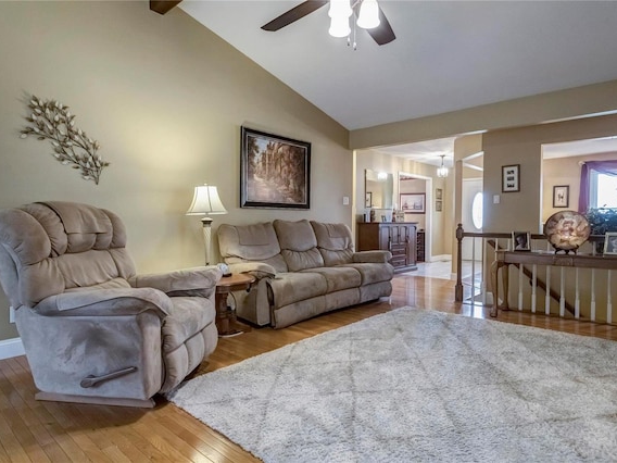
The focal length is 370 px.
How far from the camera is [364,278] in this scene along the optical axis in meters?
4.26

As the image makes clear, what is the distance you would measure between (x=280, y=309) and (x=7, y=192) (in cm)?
227

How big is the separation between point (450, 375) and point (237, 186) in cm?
297

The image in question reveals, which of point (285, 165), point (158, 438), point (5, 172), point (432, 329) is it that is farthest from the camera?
point (285, 165)

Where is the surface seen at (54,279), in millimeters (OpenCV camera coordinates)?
(-1425, 272, 2138)

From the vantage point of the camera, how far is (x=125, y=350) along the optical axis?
1957mm

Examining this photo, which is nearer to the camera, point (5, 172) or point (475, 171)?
point (5, 172)

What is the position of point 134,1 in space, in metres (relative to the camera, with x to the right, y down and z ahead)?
(-1.56, -2.06, 3.39)

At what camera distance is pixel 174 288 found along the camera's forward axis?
8.43 ft

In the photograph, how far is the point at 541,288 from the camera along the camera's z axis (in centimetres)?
455

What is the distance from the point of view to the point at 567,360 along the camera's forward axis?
2.59m

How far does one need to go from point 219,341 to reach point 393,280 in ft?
12.3

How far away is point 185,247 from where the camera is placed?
384cm

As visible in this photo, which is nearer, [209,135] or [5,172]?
[5,172]

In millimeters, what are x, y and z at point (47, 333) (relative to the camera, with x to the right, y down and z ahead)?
(-1391, 541, 2028)

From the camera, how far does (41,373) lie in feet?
6.83

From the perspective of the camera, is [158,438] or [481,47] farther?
[481,47]

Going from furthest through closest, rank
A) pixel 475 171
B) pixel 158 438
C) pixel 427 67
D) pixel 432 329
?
pixel 475 171, pixel 427 67, pixel 432 329, pixel 158 438

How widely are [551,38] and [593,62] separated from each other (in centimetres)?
57

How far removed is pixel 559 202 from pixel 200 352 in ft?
26.7

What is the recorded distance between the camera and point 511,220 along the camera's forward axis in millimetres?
4906

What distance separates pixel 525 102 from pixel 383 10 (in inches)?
78.0

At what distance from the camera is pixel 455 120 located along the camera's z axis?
181 inches
